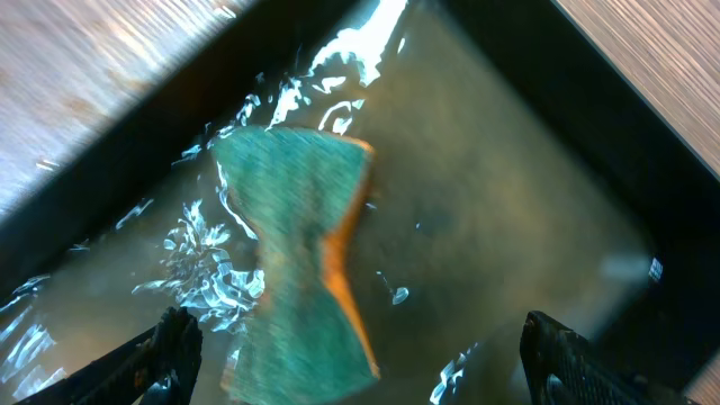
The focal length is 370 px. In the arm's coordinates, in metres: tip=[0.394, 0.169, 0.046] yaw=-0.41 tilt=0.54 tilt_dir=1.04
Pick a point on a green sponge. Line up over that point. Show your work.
Green sponge: at (296, 169)
Going straight down, the gripper lands at: (351, 310)
Gap right in the picture ~ -0.019 m
Gap up in the picture ~ 0.046 m
Picture right, in the arm's axes = (cos(yaw), sin(yaw)) = (cos(-0.41), sin(-0.41)) = (0.917, -0.399)
Picture up, in the arm's axes = (-sin(yaw), cos(yaw)) = (0.399, 0.917)
Move = gap right * picture right + gap up * picture up = -0.019 * (0.917, -0.399) + 0.046 * (0.399, 0.917) = (0.001, 0.050) m
Target = tip + move = (0.394, 0.169) + (0.001, 0.050) = (0.395, 0.219) m
Length of the move = sqrt(0.001**2 + 0.050**2) = 0.050 m
Lined up already (within 0.02 m)? 0.050 >= 0.02, so no
